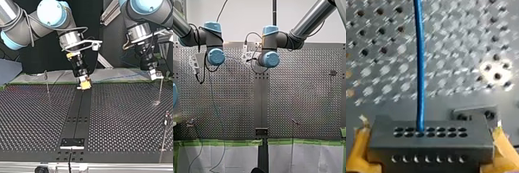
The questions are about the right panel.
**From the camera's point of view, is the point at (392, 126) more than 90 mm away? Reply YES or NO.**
YES

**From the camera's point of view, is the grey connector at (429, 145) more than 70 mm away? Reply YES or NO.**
YES

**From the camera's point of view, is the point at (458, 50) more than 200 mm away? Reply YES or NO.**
YES

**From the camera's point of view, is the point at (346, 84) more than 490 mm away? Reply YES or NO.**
NO

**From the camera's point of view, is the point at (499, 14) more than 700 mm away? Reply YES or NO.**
NO

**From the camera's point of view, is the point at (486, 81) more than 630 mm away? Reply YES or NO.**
NO

